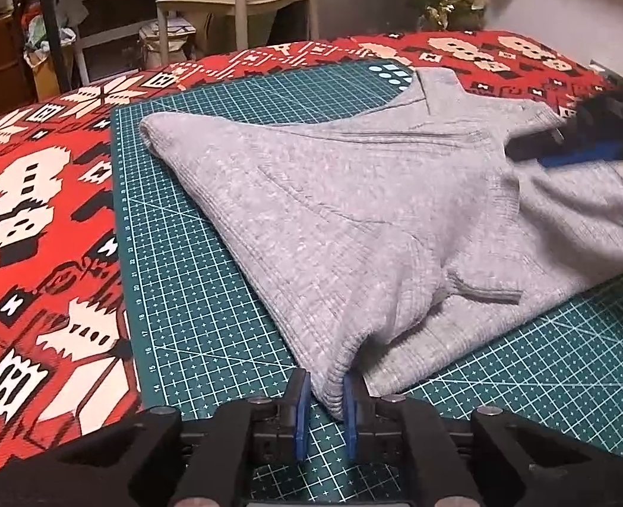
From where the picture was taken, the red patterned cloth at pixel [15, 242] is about 24 centimeters away.
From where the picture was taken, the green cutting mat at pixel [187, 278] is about 22 centimeters away.
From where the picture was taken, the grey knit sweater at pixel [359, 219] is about 22 centimeters away.
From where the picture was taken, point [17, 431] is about 15 centimeters away.
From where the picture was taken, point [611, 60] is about 103 centimeters away.
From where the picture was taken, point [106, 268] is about 22 centimeters away.
